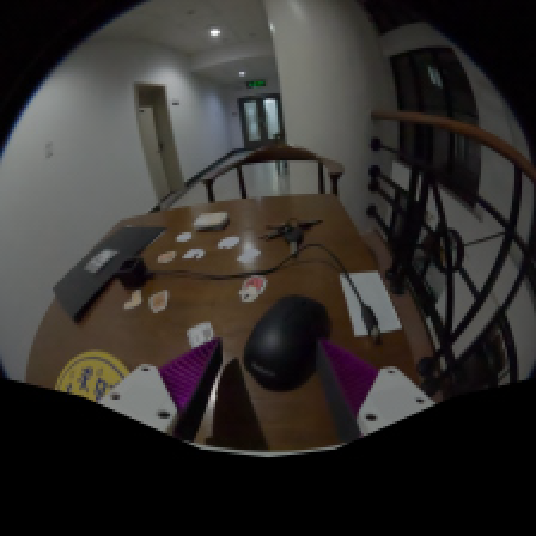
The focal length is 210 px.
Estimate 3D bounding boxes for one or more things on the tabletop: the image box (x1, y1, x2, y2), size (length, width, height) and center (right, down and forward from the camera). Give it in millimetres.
black computer mouse: [244, 294, 330, 390], [90, 59, 43], [20, 70, 186] mm

